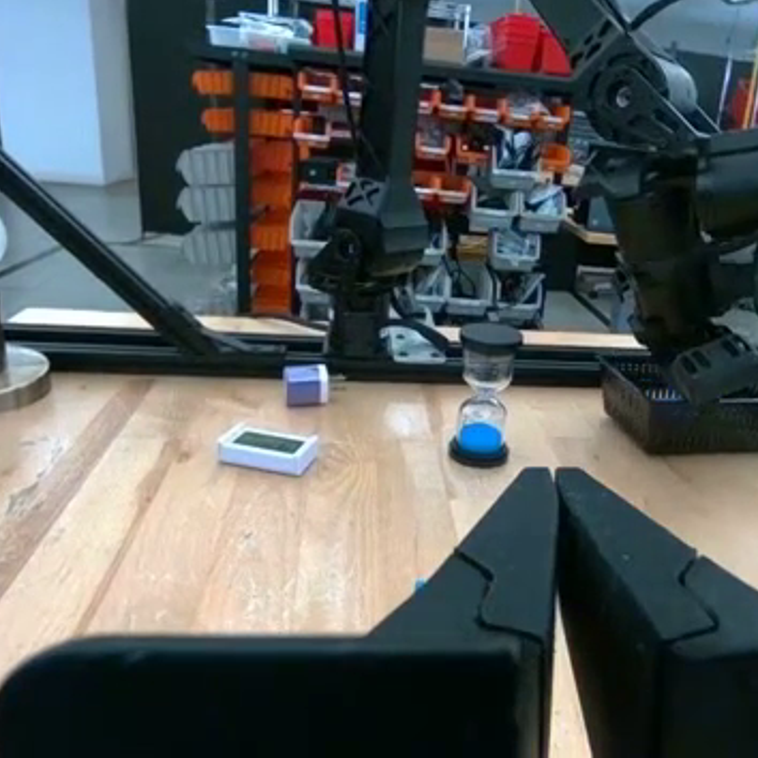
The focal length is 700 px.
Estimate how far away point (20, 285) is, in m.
3.03
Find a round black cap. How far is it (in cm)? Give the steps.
Position in the image: (487, 337)
Opposite edges: (461, 338), (521, 338)
Apparent span = 521 − 461 = 60 px
Actual span ≈ 4.3 cm
Distance from the camera = focal length × actual span / apparent span = 700 × 4.3 / 60 = 50.2 cm
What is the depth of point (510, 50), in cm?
207.9
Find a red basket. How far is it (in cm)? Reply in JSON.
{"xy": [514, 28], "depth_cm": 205.7}
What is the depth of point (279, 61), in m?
2.26
